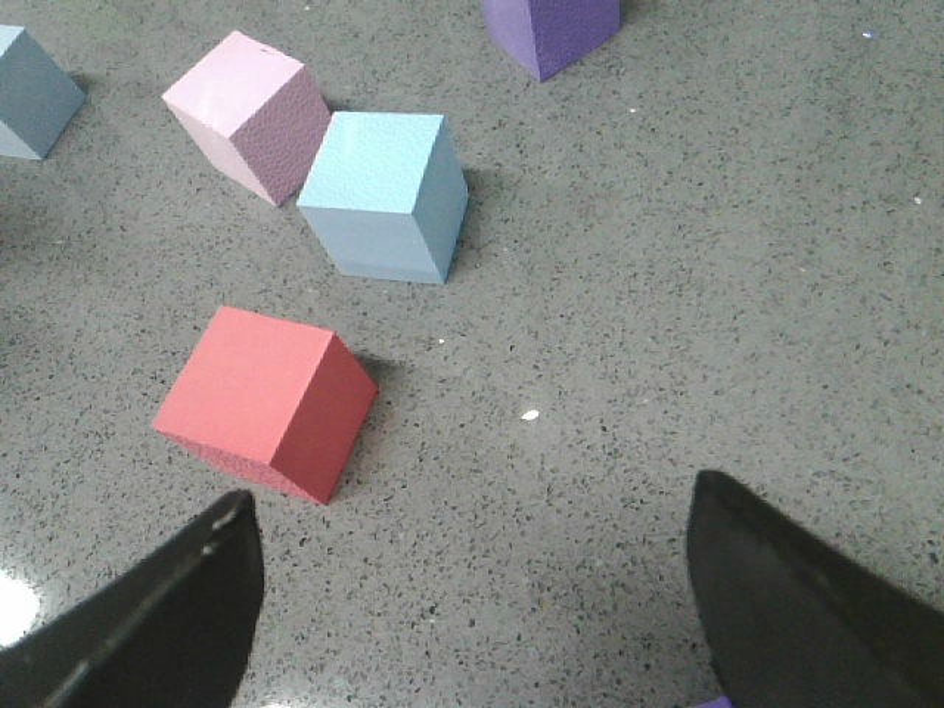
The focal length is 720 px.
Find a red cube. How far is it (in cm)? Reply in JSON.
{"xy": [267, 400], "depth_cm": 30.0}
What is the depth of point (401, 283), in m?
0.388
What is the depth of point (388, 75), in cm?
46.8
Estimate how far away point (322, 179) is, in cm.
35.0
